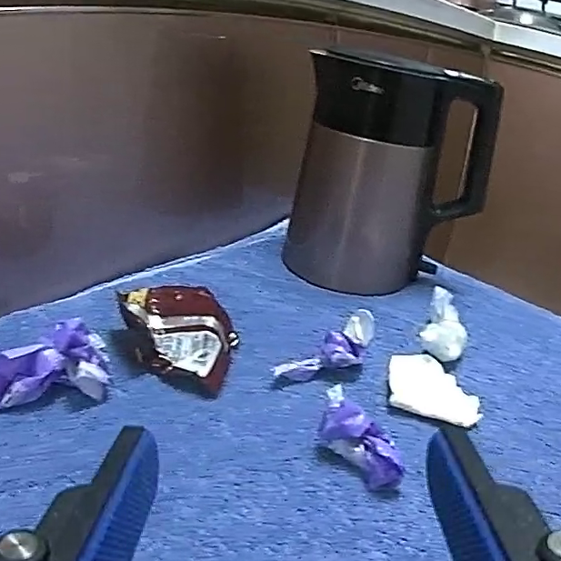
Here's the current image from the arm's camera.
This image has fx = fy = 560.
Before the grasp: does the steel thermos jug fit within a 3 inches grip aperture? No
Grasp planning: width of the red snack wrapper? About 3.7 inches
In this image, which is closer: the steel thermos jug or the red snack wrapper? The red snack wrapper
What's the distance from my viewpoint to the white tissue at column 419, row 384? About 16.7 inches
